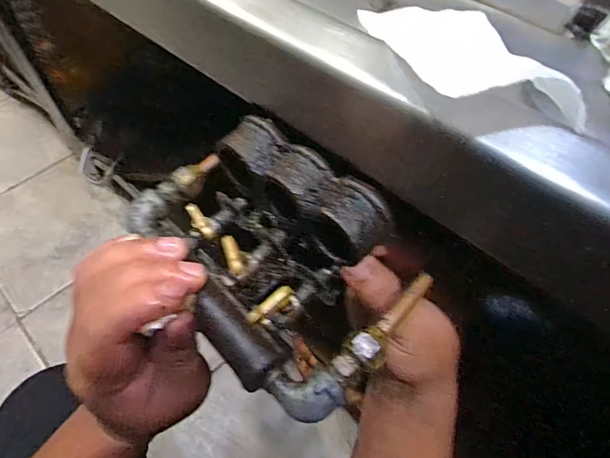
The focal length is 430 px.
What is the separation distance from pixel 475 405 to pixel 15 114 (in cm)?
157.8

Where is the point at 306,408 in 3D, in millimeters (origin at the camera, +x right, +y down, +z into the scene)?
(1, 84, 202)

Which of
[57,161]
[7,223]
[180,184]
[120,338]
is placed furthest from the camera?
[57,161]

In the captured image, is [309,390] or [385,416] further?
[385,416]

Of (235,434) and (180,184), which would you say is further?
(235,434)

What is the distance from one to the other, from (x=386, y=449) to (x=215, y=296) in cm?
18.5

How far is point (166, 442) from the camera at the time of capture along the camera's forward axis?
2.584ft

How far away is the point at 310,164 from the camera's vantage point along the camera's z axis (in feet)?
0.72

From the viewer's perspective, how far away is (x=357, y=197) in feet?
0.67

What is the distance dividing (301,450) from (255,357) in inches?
26.67

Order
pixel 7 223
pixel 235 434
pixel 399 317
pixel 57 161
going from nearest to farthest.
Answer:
pixel 399 317 → pixel 235 434 → pixel 7 223 → pixel 57 161

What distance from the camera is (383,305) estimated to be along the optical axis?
0.24 m

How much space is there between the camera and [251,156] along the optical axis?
22.8 cm

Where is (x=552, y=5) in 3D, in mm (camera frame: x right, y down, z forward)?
(130, -118, 228)

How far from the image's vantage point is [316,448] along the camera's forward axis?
0.79m

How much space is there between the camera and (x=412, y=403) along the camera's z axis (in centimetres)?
28.8

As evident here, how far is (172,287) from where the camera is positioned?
210 mm

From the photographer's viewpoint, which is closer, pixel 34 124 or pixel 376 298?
pixel 376 298

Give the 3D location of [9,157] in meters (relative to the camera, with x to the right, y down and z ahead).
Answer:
(-0.898, -0.218, 1.312)

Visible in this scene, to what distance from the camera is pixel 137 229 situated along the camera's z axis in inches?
10.35

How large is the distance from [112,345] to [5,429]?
378 millimetres

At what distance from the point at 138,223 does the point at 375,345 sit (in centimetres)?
15.8

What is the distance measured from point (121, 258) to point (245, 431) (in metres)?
0.69
